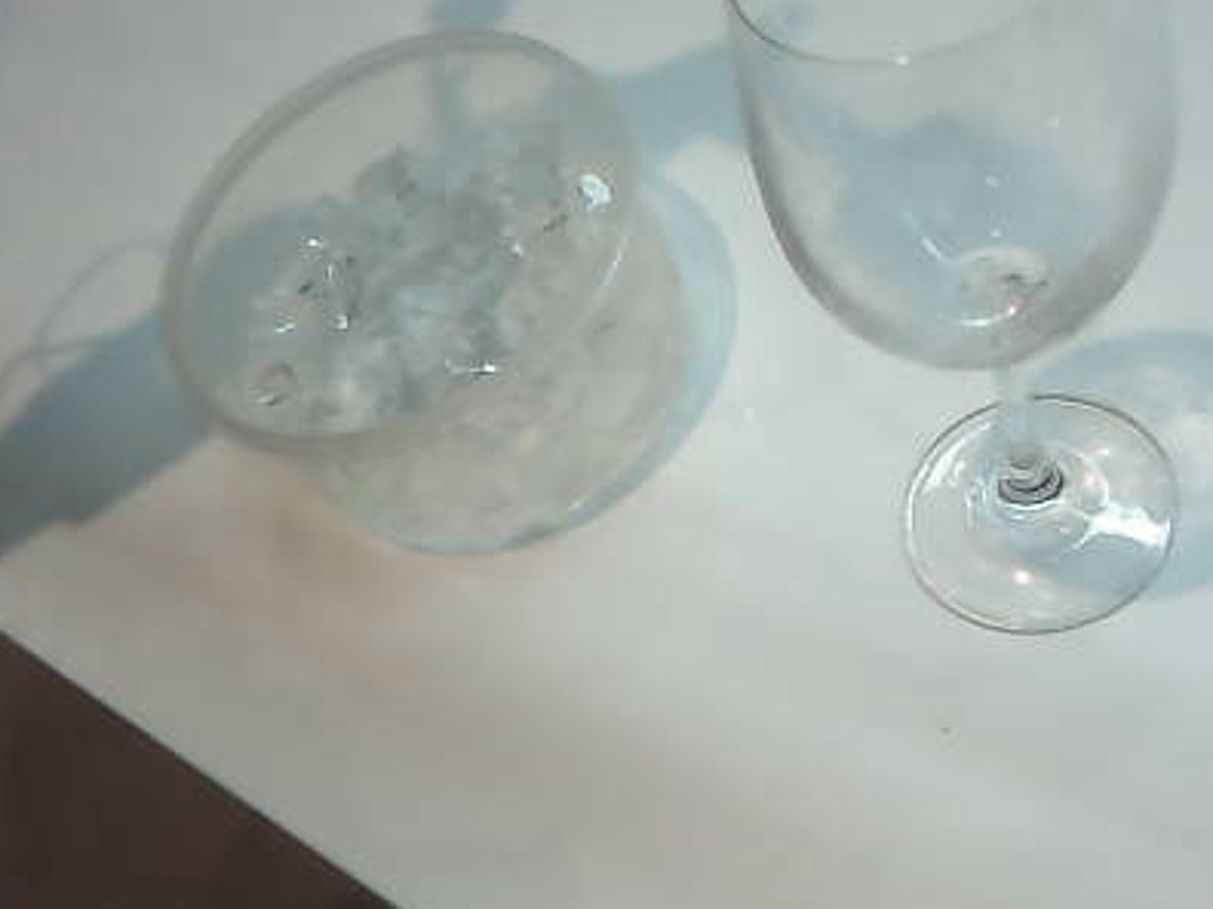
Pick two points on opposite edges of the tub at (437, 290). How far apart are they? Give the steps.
Real size ≈ 16.2 cm
Edges: (334, 70), (510, 545)
Size in pixels = sqrt((510 - 334)^2 + (545 - 70)^2) = 507 px
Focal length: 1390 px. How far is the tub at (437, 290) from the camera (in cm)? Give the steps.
Depth = focal length * real size / size in pixels = 1390 * 16.2 / 507 = 44.4 cm
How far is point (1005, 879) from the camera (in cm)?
34.7
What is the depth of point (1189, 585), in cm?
36.6
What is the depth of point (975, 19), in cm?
24.9
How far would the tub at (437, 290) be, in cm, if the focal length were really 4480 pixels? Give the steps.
Depth = focal length * real size / size in pixels = 4480 * 16.2 / 507 = 143.1 cm
